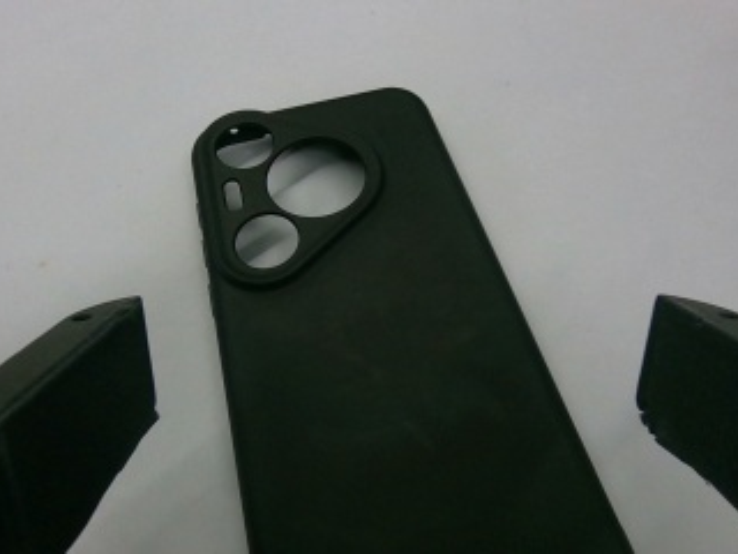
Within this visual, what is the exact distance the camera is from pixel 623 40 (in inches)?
7.67

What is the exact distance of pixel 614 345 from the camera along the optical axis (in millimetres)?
135

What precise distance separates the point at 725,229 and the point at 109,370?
0.168 m

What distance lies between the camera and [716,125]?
0.567 feet

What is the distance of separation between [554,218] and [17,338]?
0.524ft

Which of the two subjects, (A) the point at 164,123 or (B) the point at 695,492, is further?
(A) the point at 164,123

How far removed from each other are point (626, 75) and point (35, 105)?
0.218 m

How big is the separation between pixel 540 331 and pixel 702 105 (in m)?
0.111

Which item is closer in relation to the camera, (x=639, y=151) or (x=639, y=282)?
(x=639, y=282)

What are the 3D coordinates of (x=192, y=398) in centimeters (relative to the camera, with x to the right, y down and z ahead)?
(-4.6, 3.1, 12.8)

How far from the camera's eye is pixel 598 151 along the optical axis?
16.8cm

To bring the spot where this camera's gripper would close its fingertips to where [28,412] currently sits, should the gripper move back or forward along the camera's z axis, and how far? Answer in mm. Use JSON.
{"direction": "back", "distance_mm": 57}

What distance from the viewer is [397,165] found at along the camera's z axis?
0.155 metres

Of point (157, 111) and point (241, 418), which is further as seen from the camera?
point (157, 111)

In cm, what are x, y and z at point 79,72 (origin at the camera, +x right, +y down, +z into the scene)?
(-11.2, -7.9, 18.8)

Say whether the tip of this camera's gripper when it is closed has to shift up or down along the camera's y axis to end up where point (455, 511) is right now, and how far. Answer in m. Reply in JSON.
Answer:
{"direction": "down", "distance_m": 0.043}

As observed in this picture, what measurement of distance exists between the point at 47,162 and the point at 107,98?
0.110ft

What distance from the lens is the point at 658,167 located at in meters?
0.164

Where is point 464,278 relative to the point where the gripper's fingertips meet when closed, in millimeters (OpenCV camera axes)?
(19, -7, 22)

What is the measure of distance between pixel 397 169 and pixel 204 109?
0.077 meters

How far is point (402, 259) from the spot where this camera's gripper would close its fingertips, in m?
0.028

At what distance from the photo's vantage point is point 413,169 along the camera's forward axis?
154 mm

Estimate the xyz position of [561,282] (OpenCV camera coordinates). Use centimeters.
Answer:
(5.5, 0.2, 14.4)

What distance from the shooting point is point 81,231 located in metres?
0.153

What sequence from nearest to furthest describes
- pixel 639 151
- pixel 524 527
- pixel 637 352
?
pixel 524 527, pixel 637 352, pixel 639 151

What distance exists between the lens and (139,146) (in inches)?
6.69

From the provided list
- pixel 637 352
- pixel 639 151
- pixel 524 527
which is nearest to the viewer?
pixel 524 527
